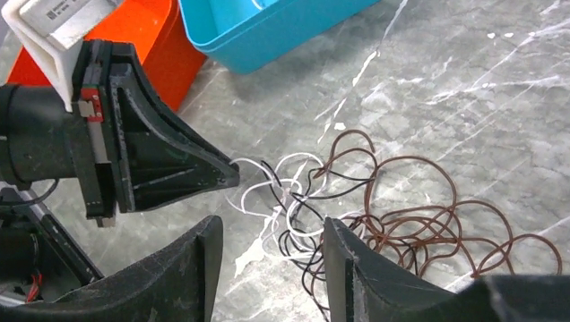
> So is the point at x=539, y=100 further from the camera than 43 centimeters, would you say? Reply YES or NO.
NO
> What distance separates the point at x=421, y=220 from the camera (centimetres)? Digits only.
27
> For this image, determine the depth of the point at x=288, y=204. (in centimetres) Digits only.
32
